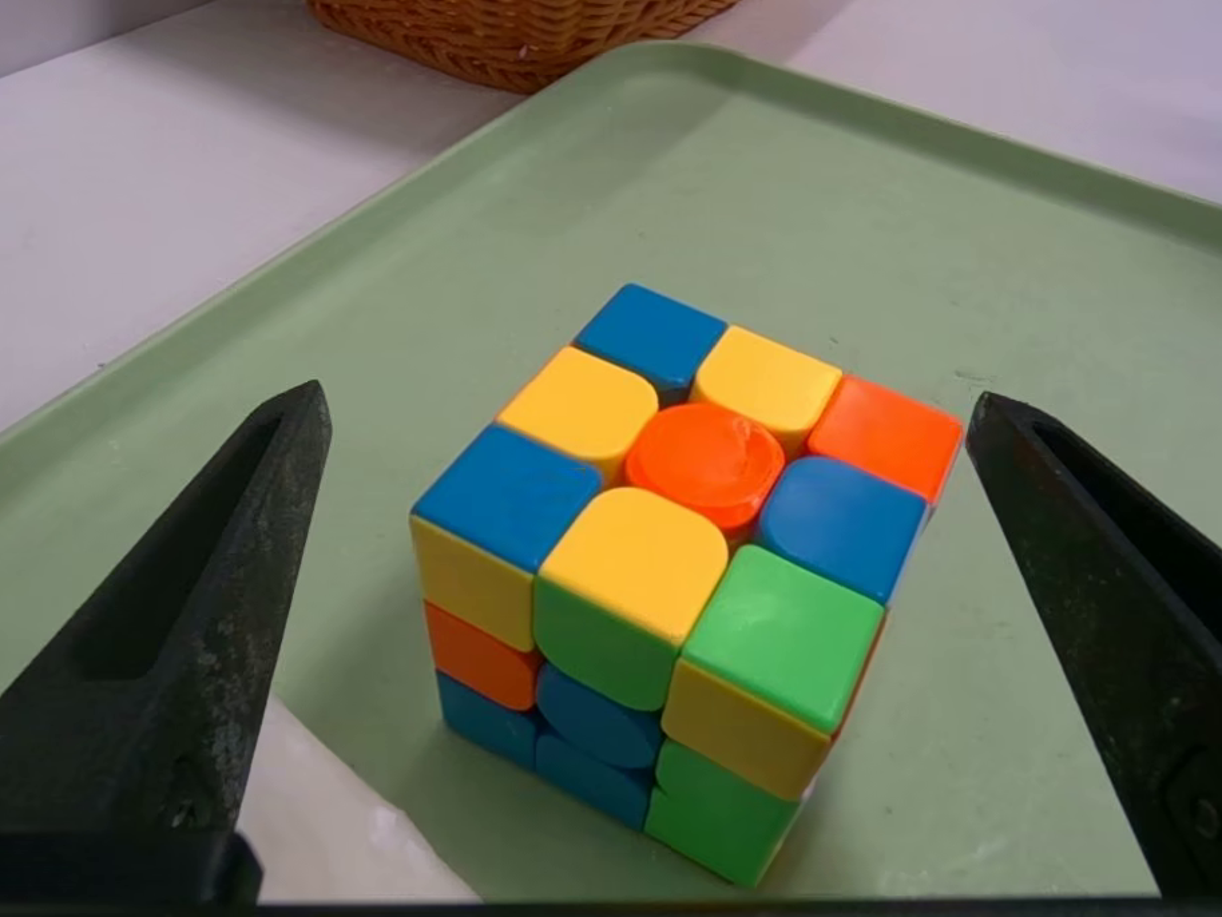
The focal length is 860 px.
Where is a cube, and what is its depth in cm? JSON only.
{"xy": [671, 576], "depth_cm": 9.8}
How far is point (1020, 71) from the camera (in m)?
0.347
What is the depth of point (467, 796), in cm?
13.4
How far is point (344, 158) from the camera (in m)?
0.270
